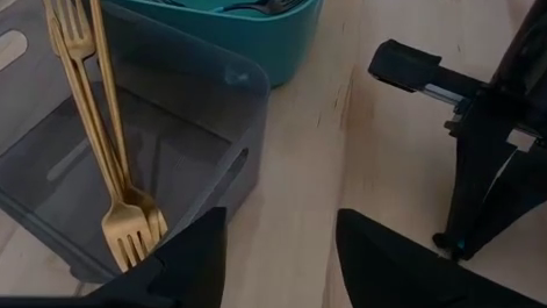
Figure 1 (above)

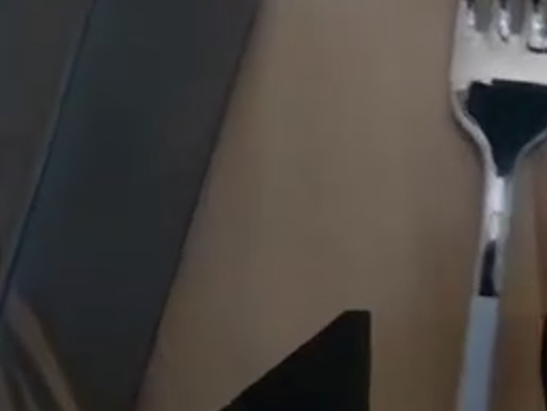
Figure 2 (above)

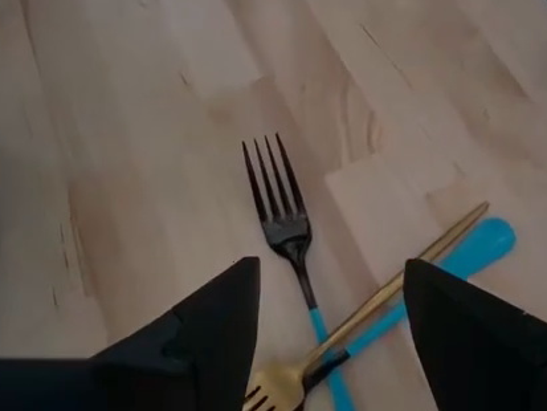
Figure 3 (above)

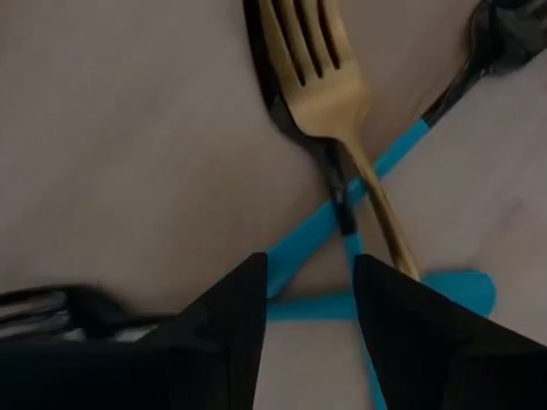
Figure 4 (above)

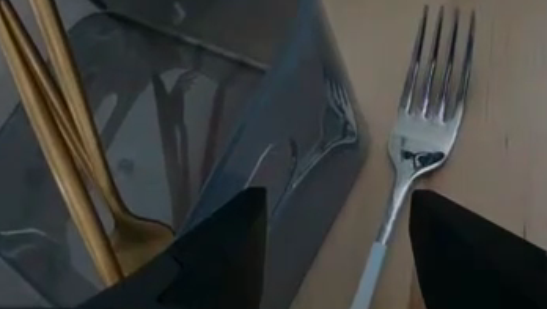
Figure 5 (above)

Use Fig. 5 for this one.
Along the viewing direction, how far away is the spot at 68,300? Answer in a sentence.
From the lens, the spot at 68,300 is about 200 mm away.
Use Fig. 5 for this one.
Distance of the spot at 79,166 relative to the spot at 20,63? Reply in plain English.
Straight-line distance, the spot at 20,63 to the spot at 79,166: 38 mm.
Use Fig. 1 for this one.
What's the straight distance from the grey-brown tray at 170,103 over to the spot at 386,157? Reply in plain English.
Straight-line distance, the grey-brown tray at 170,103 to the spot at 386,157: 164 mm.
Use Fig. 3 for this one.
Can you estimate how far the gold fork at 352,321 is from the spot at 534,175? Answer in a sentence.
The gold fork at 352,321 lies at a distance from the spot at 534,175 of about 130 mm.
